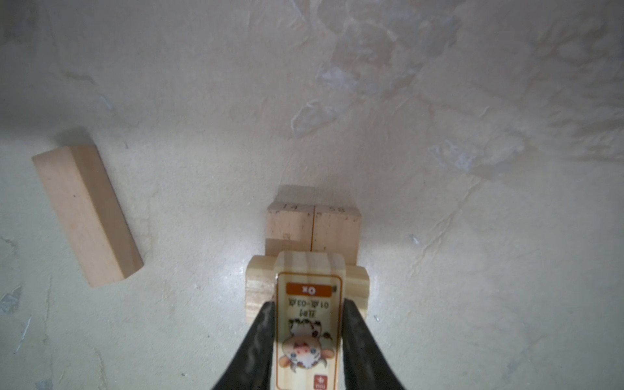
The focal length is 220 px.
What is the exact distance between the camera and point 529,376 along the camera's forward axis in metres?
0.138

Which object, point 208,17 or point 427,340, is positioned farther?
point 427,340

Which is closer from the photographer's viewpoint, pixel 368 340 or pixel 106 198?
pixel 368 340

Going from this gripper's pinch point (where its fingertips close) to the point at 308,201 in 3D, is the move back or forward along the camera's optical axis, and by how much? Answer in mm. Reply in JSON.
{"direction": "forward", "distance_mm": 32}

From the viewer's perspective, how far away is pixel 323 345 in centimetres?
9.4

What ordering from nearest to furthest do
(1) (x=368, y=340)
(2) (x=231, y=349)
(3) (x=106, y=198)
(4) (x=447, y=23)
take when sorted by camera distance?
(1) (x=368, y=340) < (4) (x=447, y=23) < (3) (x=106, y=198) < (2) (x=231, y=349)

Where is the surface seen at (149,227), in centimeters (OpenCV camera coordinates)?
(-9.9, 2.1, 13.7)

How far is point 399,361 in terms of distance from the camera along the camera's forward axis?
0.143m

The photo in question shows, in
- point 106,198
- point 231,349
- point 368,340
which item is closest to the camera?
point 368,340

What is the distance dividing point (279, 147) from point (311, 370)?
0.330 ft

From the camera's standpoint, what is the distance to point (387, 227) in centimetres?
12.6

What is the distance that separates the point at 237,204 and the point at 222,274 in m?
0.045

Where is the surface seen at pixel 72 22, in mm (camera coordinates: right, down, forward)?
(-126, -84, 117)

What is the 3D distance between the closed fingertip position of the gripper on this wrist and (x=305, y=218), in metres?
0.042

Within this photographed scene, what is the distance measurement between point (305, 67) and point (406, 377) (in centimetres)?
19.0

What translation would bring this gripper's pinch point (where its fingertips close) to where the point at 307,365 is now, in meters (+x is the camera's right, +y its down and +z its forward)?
(0.000, 0.020, 0.001)

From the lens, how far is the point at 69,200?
0.396 ft

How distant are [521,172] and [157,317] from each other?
23.5 cm

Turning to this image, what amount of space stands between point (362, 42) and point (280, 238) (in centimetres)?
10.1

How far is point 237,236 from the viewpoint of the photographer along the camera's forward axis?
134mm

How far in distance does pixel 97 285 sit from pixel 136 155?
7.6cm

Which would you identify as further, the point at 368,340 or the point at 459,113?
the point at 459,113

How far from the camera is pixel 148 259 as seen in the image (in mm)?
141

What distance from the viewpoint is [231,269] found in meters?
0.138

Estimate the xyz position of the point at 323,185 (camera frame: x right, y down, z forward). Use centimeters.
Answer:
(0.8, -0.3, 12.4)

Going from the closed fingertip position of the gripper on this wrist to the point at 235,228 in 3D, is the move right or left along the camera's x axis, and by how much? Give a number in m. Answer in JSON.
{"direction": "left", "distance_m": 0.043}

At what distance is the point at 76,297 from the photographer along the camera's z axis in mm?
151
